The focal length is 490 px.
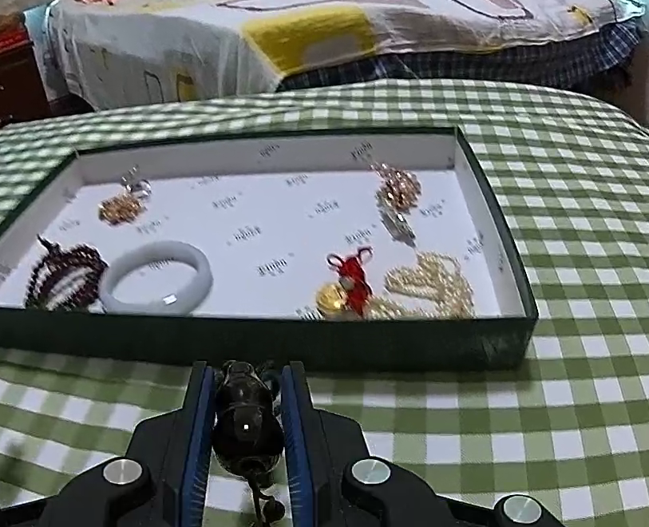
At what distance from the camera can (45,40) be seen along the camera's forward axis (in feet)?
6.66

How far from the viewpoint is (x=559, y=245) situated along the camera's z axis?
30.2 centimetres

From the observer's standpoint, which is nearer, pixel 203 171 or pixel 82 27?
pixel 203 171

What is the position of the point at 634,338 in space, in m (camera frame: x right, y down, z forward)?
(0.174, 0.041, 0.233)

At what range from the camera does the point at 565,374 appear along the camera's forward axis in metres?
0.22

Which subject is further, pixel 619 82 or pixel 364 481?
pixel 619 82

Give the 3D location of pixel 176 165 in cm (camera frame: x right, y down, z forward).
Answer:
(-12.3, -8.3, 39.7)

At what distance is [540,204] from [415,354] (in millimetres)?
194

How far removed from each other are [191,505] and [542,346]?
0.702 ft

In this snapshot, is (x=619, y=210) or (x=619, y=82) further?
(x=619, y=82)

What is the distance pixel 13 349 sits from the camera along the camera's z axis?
0.25 m

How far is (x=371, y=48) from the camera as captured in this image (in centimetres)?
73.7

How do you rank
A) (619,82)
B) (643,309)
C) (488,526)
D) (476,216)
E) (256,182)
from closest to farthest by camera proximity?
(488,526) → (643,309) → (476,216) → (256,182) → (619,82)

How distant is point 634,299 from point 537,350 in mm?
85

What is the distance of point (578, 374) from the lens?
219mm

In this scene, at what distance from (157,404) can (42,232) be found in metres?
0.21

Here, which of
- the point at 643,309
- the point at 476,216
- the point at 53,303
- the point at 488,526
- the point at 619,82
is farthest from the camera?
the point at 619,82

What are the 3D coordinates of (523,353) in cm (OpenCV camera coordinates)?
(9.4, 4.2, 21.6)

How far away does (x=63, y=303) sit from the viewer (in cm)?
26.6

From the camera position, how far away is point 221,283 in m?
0.29

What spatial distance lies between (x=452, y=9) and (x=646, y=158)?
623 millimetres

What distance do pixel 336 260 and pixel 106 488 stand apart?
0.24 m

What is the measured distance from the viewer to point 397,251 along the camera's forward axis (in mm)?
303
